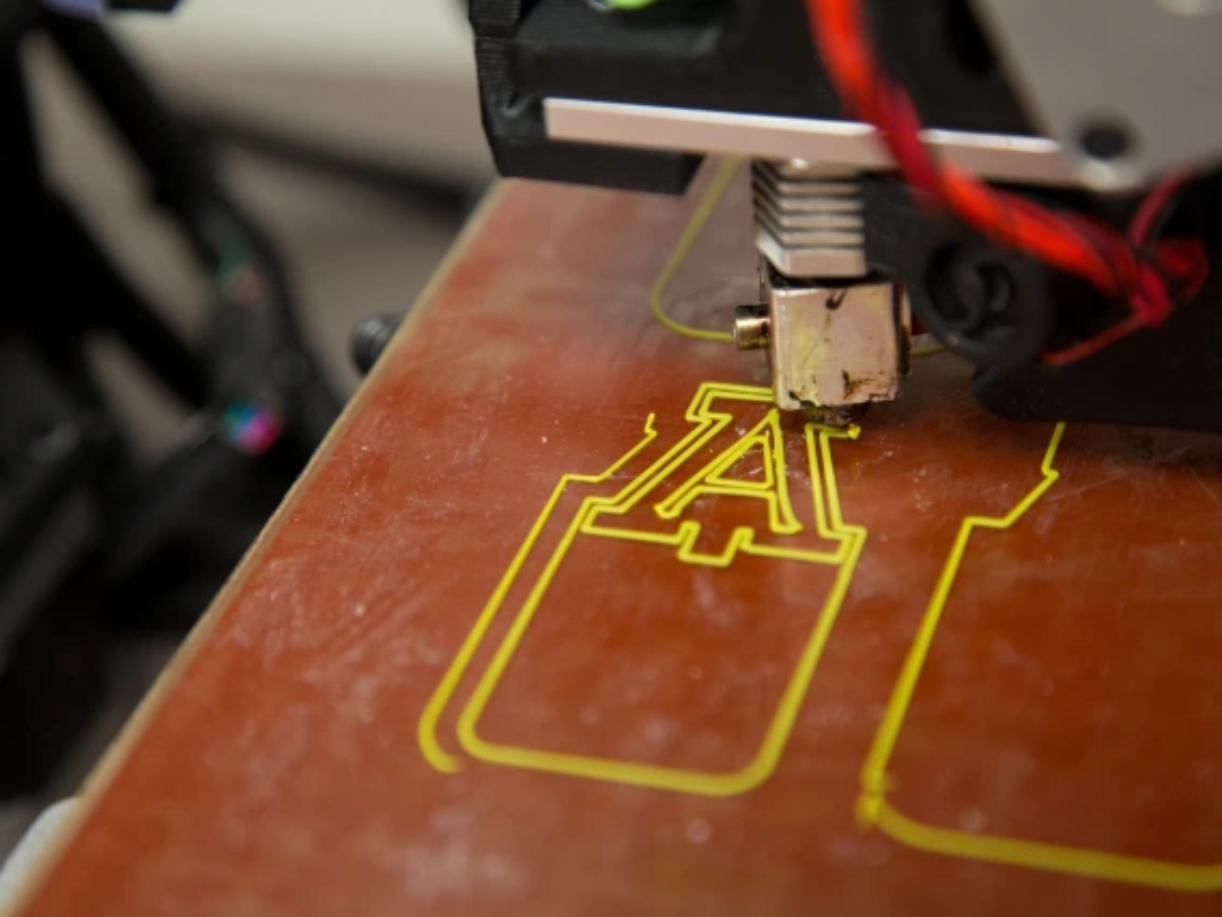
please estimate depth for the silver metal rod
I need it in inches. Digits only.
Answer: 13.9
